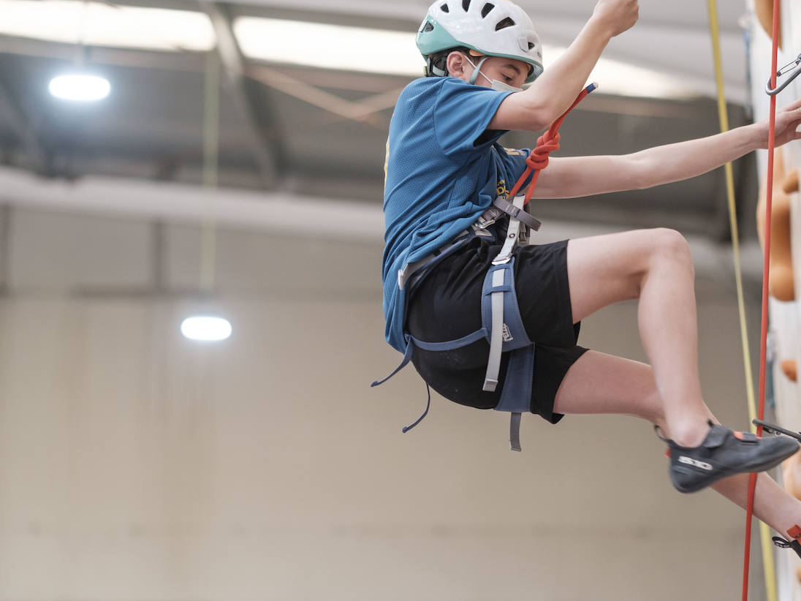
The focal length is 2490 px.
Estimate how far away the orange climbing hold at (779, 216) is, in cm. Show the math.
Edges: (779, 148), (775, 299)
Physical size ≈ 34.8 cm
Size in the image = √((779 − 775)² + (299 − 148)²) = 151 px
Distance from the camera = focal length × physical size ÷ size in the image = 2490 × 34.8 ÷ 151 = 573.9 cm
